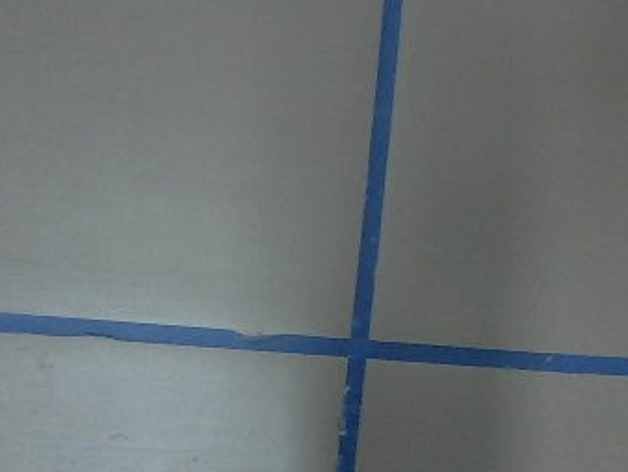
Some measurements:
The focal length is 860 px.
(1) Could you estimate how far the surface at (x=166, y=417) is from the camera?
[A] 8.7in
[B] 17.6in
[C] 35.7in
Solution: [B] 17.6in
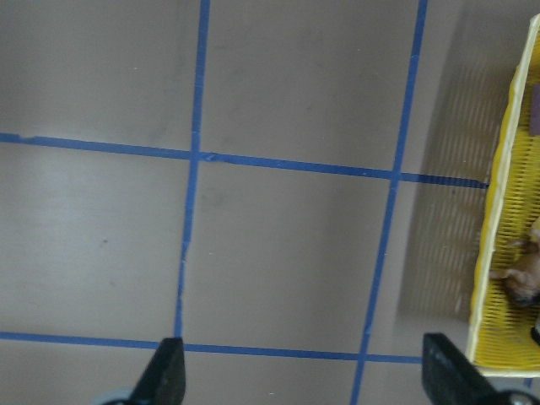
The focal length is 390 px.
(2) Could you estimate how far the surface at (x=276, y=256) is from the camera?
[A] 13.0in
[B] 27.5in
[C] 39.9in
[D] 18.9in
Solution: [D] 18.9in
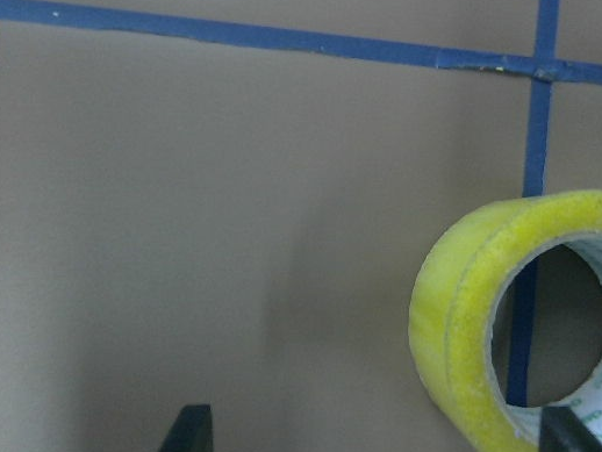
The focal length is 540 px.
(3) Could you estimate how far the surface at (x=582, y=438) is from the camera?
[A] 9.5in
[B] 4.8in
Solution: [B] 4.8in
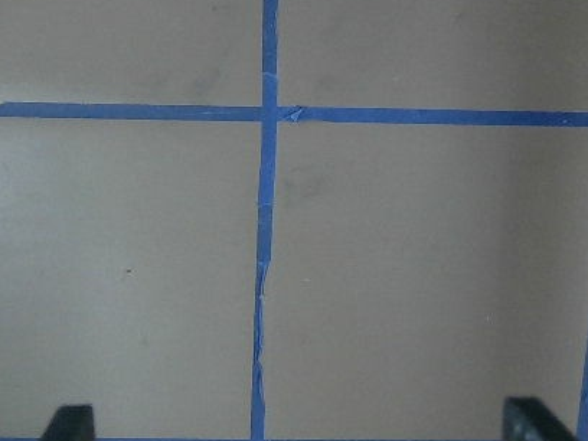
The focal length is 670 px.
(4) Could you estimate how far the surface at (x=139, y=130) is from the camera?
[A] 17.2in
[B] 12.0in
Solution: [A] 17.2in
